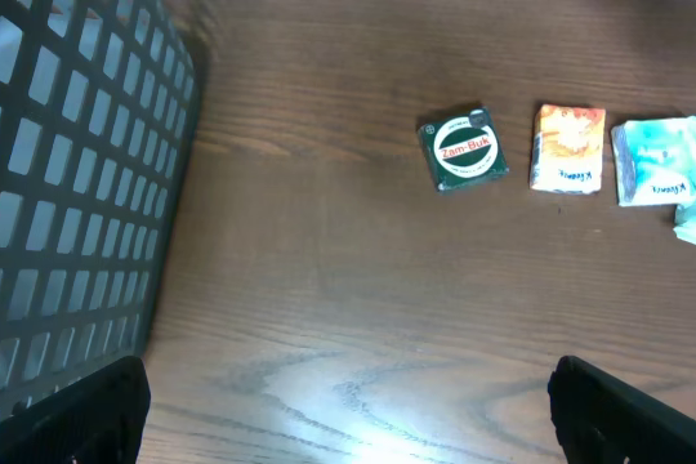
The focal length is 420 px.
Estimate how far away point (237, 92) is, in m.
0.419
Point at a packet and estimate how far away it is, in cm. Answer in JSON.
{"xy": [566, 168], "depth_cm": 36.2}
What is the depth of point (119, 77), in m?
0.259
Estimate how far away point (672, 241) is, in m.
0.374
